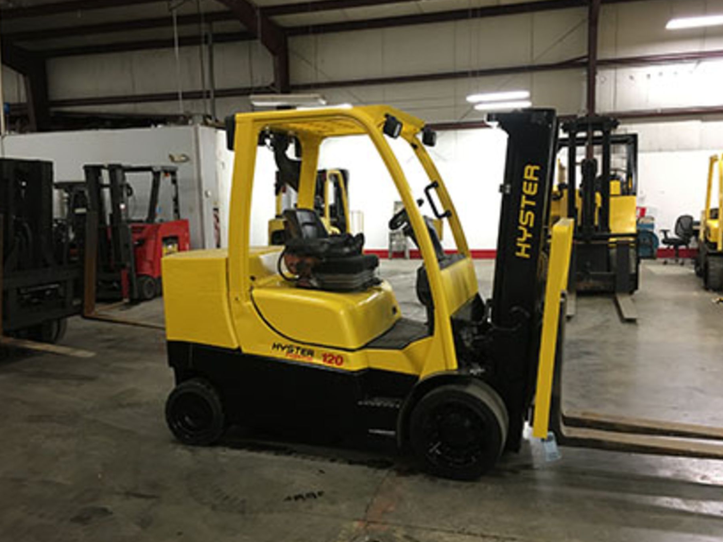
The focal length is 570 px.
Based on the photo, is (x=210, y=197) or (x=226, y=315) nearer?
(x=226, y=315)

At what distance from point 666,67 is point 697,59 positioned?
27.7 inches

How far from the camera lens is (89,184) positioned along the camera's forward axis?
371 inches

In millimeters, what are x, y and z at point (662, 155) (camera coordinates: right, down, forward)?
(7731, -2972, 14501)

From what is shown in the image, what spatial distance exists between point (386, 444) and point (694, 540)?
1772 mm

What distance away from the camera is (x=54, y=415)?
456 centimetres

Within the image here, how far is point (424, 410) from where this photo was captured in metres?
3.18

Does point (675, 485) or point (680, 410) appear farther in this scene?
point (680, 410)

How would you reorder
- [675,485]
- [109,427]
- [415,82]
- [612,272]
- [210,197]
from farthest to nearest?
[415,82] → [210,197] → [612,272] → [109,427] → [675,485]

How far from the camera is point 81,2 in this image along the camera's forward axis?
43.2 ft

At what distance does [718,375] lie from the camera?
525 cm

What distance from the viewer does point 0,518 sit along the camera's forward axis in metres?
3.02

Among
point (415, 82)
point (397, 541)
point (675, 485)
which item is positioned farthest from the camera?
point (415, 82)

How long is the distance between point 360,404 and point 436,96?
44.6ft

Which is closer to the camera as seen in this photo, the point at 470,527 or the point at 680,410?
the point at 470,527

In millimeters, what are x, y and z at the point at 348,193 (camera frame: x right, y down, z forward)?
(-380, -2265, 16492)

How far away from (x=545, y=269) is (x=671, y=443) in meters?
1.19

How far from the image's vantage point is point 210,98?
16.6 m

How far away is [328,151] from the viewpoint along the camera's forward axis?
17197 millimetres

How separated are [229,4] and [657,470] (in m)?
13.1

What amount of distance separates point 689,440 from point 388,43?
46.9 ft

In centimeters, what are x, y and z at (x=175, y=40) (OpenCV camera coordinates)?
(-473, -586, 1452)

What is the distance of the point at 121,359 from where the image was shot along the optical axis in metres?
6.27
